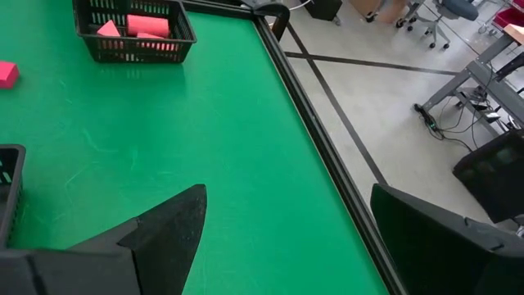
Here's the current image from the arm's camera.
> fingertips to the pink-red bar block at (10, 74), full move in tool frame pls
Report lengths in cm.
I'd say 30.5 centimetres to the left, 3.0 centimetres up and 22.1 centimetres forward.
